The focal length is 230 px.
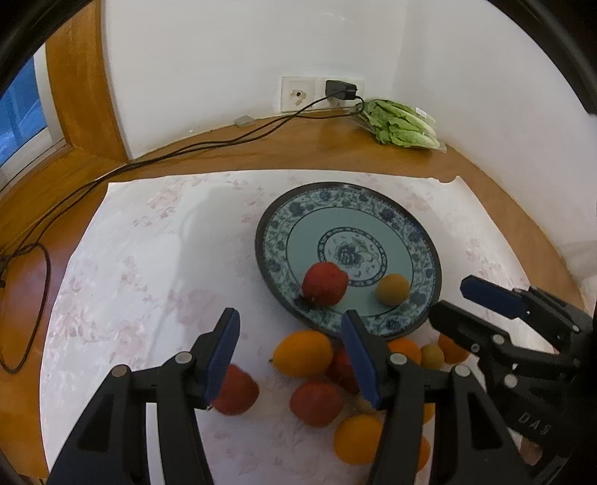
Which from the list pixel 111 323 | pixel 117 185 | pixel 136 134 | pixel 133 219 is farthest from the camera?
pixel 136 134

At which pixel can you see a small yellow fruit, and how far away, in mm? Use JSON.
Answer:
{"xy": [392, 290], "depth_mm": 162}

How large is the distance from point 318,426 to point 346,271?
125 mm

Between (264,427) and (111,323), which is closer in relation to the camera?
(264,427)

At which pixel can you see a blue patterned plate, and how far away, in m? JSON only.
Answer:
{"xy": [373, 209], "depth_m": 0.236}

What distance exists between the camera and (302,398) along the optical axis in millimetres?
110

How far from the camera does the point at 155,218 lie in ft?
0.725

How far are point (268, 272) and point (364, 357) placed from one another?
10.4cm

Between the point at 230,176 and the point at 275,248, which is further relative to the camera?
the point at 230,176

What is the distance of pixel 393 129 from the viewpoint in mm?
384

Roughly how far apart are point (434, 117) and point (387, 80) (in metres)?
0.184

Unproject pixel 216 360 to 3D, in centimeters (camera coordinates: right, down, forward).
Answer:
(-2.7, 4.0, 7.7)

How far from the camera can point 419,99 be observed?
1.577 ft

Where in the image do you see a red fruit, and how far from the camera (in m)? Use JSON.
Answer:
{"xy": [324, 284], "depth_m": 0.151}

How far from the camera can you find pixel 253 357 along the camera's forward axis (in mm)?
146

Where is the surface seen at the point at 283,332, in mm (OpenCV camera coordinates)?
(-4, 56, 159)

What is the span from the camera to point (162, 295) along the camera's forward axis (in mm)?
167

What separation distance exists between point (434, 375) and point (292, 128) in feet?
1.456

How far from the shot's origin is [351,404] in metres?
0.127

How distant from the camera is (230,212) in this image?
232mm

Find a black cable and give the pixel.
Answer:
(186, 149)
